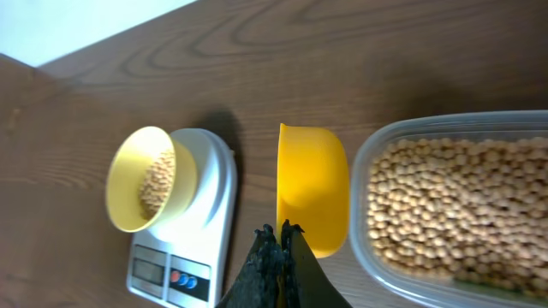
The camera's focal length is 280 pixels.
Of the two, the pale-yellow bowl near (140, 178) and the yellow spoon near (312, 188), the one nearest the camera is the yellow spoon.
The spot at pixel (324, 271) has a depth from the camera of 10.4 inches.
The white scale near (205, 197) sits 12.3 inches from the camera.
Judging by eye, the spot at pixel (437, 47) is 10.6 inches from the camera.
The spot at pixel (326, 234) lies at roughly 4.5 inches from the camera.
